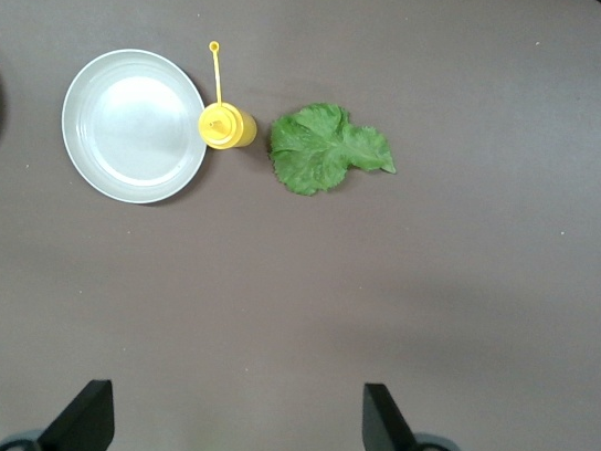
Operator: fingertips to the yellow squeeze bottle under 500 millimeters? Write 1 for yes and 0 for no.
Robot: 1
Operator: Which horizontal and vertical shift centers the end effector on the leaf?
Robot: 75 millimeters to the right and 138 millimeters up, then it's aligned.
